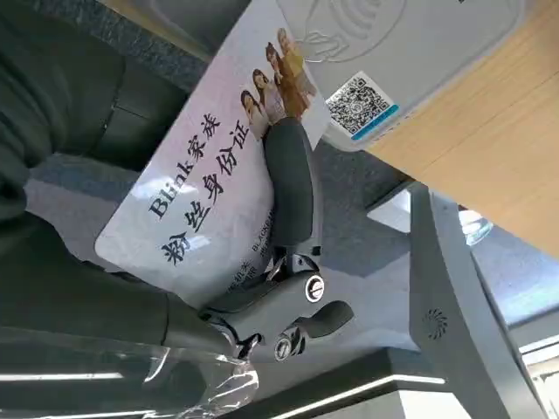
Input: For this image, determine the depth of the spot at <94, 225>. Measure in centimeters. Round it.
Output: Relative to the camera, the spot at <94, 225> sits at a depth of 144 centimeters.
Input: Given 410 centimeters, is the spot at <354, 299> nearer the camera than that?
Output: Yes.
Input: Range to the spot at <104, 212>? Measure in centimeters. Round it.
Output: The distance from the camera to the spot at <104, 212> is 139 centimeters.
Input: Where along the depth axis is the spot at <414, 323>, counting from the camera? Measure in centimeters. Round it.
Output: The depth of the spot at <414, 323> is 122 centimeters.
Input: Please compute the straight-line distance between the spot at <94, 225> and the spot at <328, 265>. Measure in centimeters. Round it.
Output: distance from the spot at <94, 225> to the spot at <328, 265> is roughly 104 centimeters
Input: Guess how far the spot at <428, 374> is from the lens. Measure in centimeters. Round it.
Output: Seen from the camera, the spot at <428, 374> lies at a depth of 314 centimeters.
